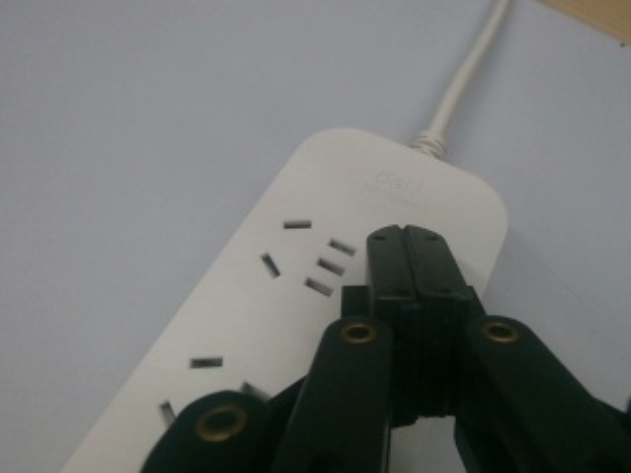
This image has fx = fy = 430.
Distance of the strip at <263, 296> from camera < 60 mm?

No.

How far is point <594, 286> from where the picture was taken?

I'd estimate 134 mm.

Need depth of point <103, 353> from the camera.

I'd estimate 136 mm.

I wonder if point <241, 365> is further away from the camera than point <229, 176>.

No.

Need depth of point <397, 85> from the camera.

It's roughly 177 mm from the lens.

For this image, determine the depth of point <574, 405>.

52 mm.

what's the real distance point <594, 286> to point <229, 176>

It's about 133 mm.

